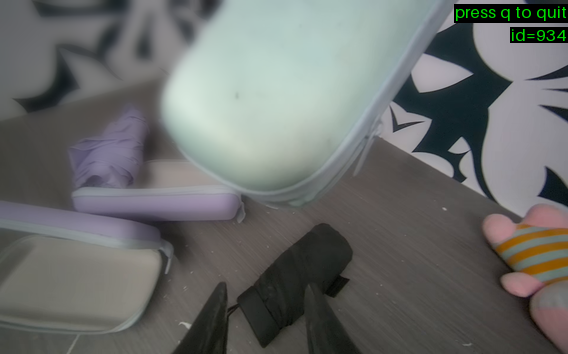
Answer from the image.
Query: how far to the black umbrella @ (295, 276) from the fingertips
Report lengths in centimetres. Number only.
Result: 15.1
